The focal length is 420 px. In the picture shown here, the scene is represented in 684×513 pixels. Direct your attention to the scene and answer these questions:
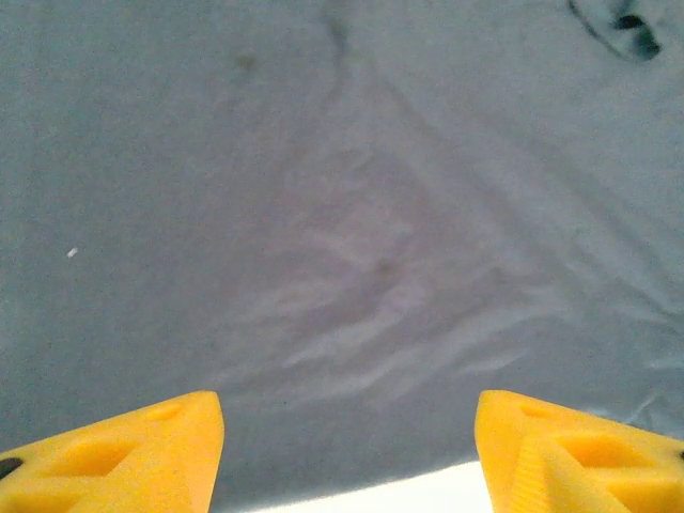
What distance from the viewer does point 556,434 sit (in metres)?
0.07

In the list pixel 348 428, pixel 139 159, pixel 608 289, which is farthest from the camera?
pixel 608 289

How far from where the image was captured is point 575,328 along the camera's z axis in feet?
1.08

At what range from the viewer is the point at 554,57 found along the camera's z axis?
37.7 centimetres

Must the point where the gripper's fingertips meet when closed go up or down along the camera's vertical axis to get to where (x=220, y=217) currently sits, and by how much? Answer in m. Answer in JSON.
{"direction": "up", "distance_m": 0.056}

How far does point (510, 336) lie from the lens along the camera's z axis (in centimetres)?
30.0

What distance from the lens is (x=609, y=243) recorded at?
368 millimetres

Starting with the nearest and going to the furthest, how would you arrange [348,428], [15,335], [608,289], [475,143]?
[15,335] → [348,428] → [475,143] → [608,289]

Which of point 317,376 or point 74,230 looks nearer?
point 74,230

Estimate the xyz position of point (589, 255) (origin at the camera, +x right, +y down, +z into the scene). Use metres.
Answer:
(0.209, 0.000, 0.353)

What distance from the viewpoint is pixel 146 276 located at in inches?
8.11

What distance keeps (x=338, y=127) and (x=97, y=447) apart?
0.755ft

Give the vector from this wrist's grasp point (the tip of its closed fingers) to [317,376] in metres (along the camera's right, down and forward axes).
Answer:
(-0.015, 0.033, 0.141)

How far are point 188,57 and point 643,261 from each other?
0.41m

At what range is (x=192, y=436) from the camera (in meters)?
0.08

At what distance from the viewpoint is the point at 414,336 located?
266mm

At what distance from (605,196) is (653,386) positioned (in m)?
0.17

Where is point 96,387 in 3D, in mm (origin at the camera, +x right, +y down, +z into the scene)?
(-112, 60, 189)

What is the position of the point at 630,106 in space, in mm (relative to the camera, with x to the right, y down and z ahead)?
(289, -151, 419)

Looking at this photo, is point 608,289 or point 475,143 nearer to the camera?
point 475,143

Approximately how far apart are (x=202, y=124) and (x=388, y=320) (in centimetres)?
15.7

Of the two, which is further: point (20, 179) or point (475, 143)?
point (475, 143)

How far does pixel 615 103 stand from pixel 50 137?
1.530 ft

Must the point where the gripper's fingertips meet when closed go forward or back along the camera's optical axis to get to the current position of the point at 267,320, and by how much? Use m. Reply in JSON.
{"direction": "forward", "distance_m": 0.135}

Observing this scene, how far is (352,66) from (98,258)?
194 millimetres

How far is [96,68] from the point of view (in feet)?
0.69

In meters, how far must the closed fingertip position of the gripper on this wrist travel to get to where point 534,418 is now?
0.04
